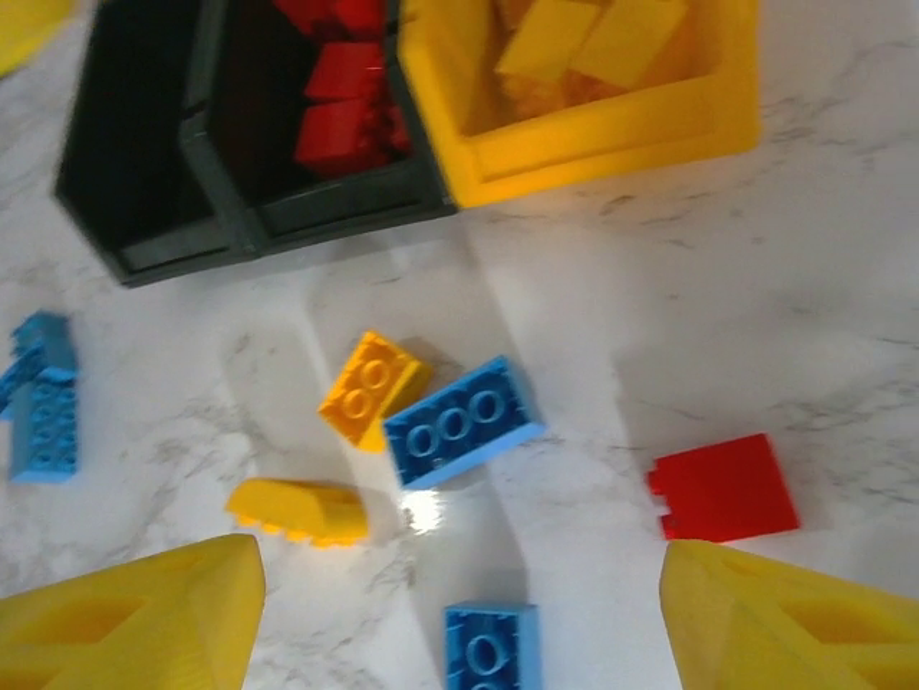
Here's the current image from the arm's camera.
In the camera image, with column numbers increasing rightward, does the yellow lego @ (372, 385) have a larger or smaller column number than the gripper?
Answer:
smaller
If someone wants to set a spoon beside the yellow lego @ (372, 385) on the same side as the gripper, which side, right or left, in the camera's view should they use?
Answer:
right
